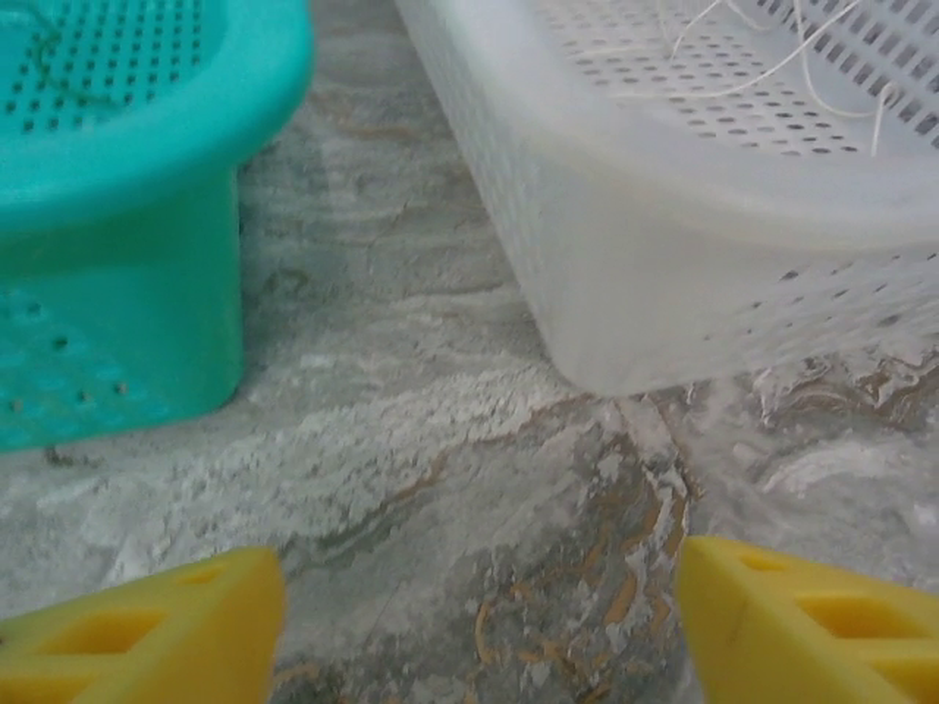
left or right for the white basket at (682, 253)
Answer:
right
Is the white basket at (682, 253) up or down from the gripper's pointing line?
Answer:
up
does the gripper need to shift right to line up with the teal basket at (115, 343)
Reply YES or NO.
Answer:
NO
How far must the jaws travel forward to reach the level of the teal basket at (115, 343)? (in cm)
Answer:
about 2.8 centimeters
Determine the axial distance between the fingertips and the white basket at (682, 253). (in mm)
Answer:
about 16 millimeters
